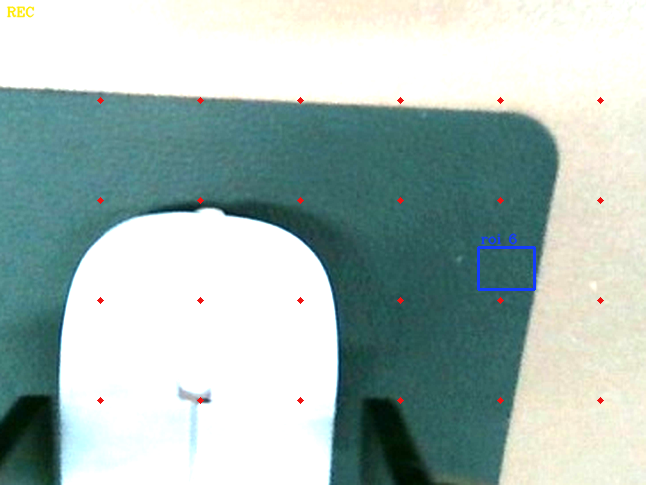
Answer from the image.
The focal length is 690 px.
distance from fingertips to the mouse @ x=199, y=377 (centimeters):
3.5
